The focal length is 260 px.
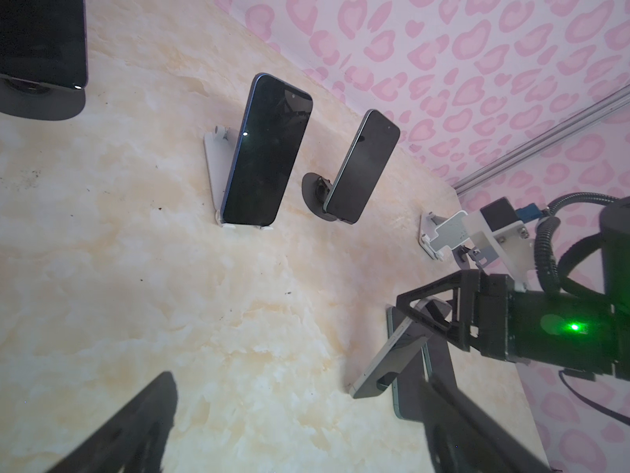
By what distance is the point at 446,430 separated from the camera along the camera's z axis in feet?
0.275

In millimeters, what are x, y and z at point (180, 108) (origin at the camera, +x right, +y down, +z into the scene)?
(-175, -154, 330)

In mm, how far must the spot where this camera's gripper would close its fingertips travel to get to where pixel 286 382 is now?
213

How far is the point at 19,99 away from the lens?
0.219m

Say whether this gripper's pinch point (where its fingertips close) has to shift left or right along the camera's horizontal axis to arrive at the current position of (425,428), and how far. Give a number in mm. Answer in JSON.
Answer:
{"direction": "right", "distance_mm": 46}

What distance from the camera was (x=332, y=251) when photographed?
0.412 metres

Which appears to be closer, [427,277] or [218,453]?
[218,453]

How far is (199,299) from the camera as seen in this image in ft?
0.842

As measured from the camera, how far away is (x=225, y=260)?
0.954 ft

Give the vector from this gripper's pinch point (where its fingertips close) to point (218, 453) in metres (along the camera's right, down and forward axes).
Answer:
(-0.076, 0.121, 0.126)

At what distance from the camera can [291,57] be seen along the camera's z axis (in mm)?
585

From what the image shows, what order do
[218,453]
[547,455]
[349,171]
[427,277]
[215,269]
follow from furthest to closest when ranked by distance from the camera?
[547,455]
[427,277]
[349,171]
[215,269]
[218,453]

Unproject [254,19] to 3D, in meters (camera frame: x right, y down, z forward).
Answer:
(-0.123, -0.404, 0.520)

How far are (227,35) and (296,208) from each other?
12.55 inches

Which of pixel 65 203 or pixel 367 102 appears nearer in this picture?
pixel 65 203

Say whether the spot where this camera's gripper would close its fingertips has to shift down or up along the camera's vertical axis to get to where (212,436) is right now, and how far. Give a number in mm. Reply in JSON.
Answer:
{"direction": "down", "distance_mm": 110}

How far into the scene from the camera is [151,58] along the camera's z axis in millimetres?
331

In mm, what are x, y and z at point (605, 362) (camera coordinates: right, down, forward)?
(207, 84, 204)

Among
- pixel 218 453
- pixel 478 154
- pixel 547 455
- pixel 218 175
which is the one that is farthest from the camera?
pixel 478 154

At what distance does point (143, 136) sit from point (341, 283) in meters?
0.307

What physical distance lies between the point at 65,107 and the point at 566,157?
107.0 cm

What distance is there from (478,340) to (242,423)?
22.0 cm

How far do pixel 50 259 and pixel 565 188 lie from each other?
3.463ft

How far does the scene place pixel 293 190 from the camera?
40.7 centimetres

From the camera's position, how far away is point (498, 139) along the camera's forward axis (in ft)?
2.663

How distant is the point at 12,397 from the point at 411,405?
41.7 cm
